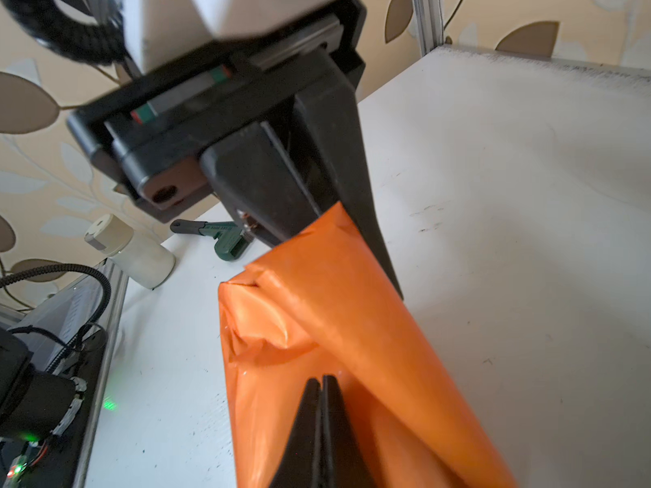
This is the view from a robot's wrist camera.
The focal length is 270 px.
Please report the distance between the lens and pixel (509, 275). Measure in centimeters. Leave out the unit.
23.0
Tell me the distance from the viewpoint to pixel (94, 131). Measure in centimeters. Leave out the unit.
7.4
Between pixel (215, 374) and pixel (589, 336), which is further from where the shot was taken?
pixel (215, 374)
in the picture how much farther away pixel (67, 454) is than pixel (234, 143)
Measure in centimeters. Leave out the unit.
21.9
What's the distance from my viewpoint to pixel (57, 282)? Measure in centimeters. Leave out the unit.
56.8
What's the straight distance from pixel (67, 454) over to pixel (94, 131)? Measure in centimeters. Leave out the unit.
39.9
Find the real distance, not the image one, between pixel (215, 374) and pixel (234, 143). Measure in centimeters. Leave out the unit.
28.0
